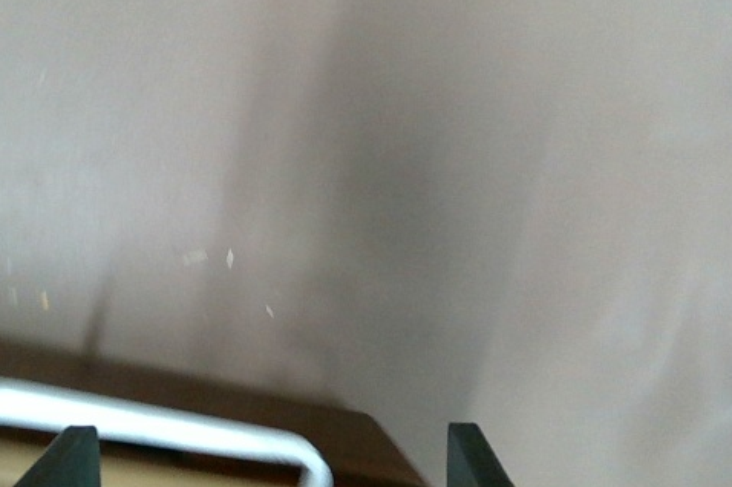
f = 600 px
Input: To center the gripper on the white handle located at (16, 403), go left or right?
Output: Left
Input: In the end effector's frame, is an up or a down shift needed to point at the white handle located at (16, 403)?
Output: Down
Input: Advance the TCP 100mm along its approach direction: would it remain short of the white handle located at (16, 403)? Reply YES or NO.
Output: NO
